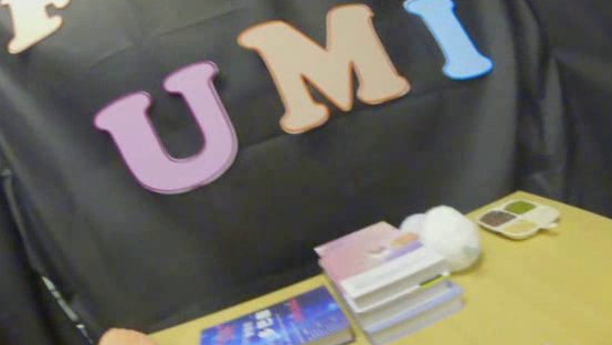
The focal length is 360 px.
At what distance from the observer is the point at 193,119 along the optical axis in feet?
2.693

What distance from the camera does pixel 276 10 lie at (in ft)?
2.761

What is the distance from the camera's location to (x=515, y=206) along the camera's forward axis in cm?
76.1

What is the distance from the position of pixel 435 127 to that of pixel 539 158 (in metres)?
0.354

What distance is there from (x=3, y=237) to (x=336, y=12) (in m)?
1.052

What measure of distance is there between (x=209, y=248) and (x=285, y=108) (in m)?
0.423

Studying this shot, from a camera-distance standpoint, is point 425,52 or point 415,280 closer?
point 415,280

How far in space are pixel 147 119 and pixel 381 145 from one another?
0.560m

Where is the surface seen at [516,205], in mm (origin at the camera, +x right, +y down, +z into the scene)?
(509, 54, 772)

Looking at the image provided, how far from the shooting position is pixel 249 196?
84.1cm

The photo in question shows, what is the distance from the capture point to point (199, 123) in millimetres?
823

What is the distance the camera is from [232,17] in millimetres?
826

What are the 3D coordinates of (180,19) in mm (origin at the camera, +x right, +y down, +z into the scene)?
(-288, -467, 811)

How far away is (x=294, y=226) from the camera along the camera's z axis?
856 millimetres

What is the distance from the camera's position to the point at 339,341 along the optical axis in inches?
18.19

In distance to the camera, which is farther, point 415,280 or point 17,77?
point 17,77

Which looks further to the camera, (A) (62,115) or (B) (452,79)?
(B) (452,79)

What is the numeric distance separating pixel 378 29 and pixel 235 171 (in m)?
0.565

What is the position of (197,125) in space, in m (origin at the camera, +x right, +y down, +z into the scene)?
(-0.247, -0.135, 0.823)

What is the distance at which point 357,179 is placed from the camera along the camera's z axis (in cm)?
87.2

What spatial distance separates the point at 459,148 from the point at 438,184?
4.96 inches
